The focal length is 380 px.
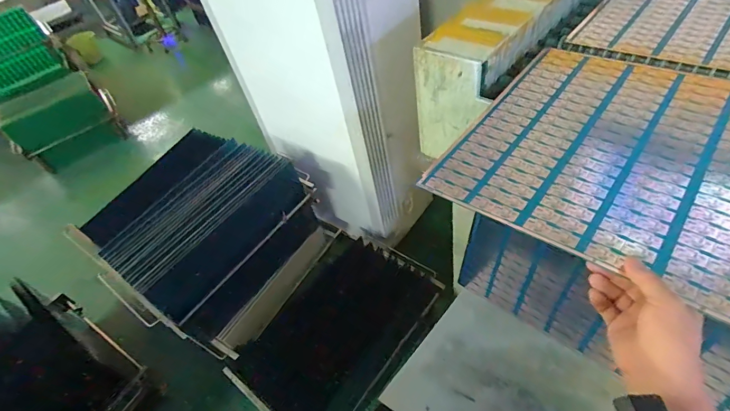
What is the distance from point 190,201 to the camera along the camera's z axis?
1.221m

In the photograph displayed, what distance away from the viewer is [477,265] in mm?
940

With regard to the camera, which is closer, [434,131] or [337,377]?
[434,131]

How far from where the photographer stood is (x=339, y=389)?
123.4 centimetres

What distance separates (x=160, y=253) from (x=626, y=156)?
115.2 cm

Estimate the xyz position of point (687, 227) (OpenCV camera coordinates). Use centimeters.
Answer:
(37.6, 2.6, 44.3)

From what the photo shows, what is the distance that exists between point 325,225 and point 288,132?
413 mm

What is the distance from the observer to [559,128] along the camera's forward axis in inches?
23.57

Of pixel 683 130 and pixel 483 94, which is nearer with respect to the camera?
pixel 683 130

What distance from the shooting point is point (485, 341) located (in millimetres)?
866

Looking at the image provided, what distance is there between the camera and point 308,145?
1580 millimetres

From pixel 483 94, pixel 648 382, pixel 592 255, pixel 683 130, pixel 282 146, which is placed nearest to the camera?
pixel 648 382

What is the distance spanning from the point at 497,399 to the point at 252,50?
1277 millimetres

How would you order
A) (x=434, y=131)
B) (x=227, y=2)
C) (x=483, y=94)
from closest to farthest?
(x=483, y=94)
(x=434, y=131)
(x=227, y=2)

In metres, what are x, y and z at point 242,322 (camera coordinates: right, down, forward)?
(-0.411, 0.392, 1.271)

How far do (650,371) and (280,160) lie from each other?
1121 millimetres

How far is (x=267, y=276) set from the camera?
132.4 centimetres

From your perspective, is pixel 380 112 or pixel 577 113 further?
pixel 380 112

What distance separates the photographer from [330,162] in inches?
62.78

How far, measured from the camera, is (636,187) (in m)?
0.495

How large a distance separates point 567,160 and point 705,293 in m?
0.231

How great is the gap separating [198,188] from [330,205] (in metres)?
0.552

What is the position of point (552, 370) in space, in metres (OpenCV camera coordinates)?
(0.402, 0.355, 0.816)
